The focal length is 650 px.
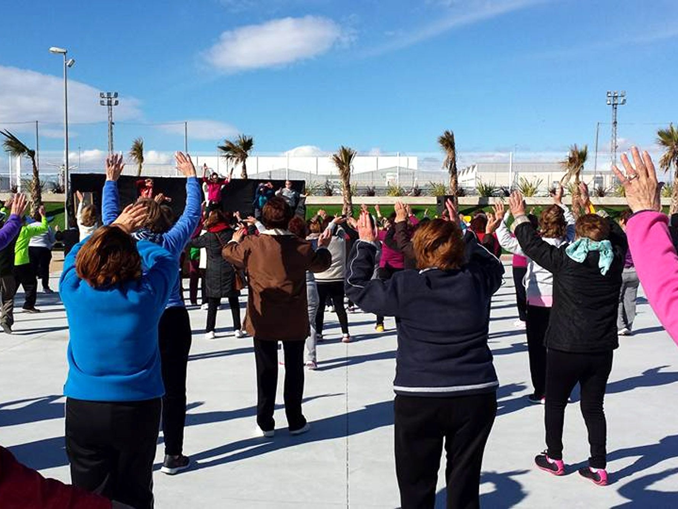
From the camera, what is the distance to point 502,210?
178 inches

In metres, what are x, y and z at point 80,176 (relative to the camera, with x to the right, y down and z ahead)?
(-6.49, -1.96, 16.03)

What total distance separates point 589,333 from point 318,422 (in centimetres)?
226

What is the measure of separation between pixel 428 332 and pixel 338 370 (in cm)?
406

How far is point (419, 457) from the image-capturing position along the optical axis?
10.2 feet

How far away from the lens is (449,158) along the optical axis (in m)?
30.6

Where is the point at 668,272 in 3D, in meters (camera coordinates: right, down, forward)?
(0.88, 0.05, 1.79)

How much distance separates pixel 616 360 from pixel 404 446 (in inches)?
213

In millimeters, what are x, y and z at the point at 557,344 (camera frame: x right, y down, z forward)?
(1384, 572, 4225)

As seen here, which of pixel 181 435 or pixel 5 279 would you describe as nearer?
pixel 181 435

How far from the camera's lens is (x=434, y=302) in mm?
3085

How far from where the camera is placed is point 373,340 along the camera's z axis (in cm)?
859

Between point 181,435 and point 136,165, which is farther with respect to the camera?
point 136,165

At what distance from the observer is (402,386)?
10.2 ft

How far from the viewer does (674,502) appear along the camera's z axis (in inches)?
156

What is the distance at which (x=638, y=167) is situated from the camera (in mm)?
2051

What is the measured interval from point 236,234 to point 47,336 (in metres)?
4.61

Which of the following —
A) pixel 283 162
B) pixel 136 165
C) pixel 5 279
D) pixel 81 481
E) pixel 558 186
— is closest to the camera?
pixel 81 481

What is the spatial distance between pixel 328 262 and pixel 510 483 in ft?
6.52

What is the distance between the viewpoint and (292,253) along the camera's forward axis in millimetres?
4906

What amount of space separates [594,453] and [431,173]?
39.4 m

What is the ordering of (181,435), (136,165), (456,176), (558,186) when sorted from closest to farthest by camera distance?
(181,435) → (558,186) → (456,176) → (136,165)

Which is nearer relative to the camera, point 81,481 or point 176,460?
point 81,481
